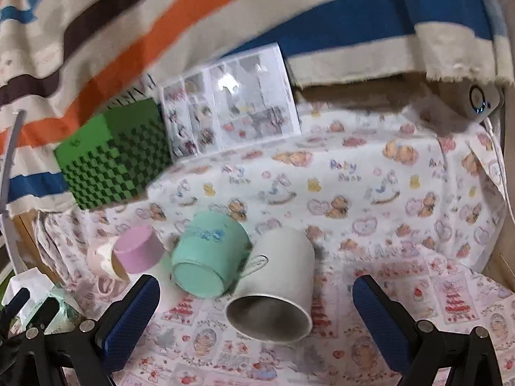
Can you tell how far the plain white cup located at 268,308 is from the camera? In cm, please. 26.1 centimeters or so.
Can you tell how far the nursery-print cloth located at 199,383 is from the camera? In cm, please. 18.6 centimeters or so.
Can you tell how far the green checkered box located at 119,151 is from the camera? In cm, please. 27.3 centimeters or so.
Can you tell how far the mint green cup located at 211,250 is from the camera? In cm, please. 26.9 centimeters or so.
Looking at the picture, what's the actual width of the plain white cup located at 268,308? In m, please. The plain white cup located at 268,308: about 0.072 meters.
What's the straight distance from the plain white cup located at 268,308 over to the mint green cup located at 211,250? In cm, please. Roughly 9.7 centimeters in a straight line.
